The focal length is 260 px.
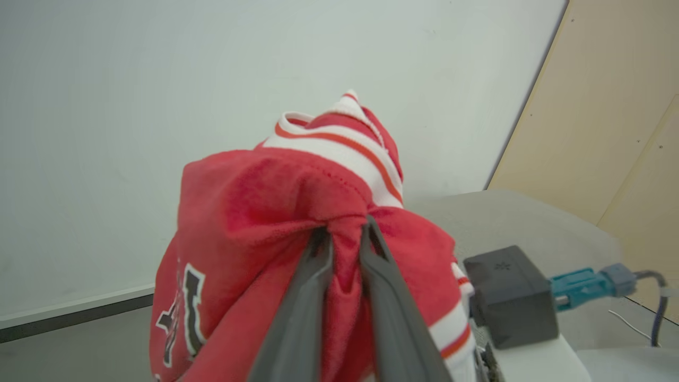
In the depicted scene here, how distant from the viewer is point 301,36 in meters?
0.61

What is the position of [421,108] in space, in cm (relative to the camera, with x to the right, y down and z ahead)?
(30.9, -35.6, 97.7)

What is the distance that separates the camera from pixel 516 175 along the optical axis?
4.083 feet

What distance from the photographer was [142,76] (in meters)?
0.47

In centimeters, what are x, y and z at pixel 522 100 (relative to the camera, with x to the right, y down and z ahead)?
(105.0, -58.7, 145.4)

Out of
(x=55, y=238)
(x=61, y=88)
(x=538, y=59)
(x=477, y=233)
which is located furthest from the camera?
(x=538, y=59)

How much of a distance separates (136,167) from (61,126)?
133mm

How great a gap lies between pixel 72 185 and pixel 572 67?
5.933ft

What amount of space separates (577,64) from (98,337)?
1.97 m

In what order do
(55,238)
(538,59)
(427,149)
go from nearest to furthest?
1. (55,238)
2. (427,149)
3. (538,59)

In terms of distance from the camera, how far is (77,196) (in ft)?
1.58

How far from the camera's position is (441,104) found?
1040mm

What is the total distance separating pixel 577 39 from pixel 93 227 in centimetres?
187.0

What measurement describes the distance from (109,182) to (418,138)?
0.97 metres

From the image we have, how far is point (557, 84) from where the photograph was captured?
1.17 m

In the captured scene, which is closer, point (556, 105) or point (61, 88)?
point (61, 88)

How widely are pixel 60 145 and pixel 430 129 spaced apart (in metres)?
1.10

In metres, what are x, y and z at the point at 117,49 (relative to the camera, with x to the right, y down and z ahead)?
(-0.390, -0.268, 0.431)

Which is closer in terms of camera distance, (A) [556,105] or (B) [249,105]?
(B) [249,105]

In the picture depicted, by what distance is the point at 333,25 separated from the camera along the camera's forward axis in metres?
0.65

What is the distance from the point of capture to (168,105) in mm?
513

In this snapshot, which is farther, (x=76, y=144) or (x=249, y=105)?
(x=249, y=105)

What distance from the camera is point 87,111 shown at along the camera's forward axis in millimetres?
441
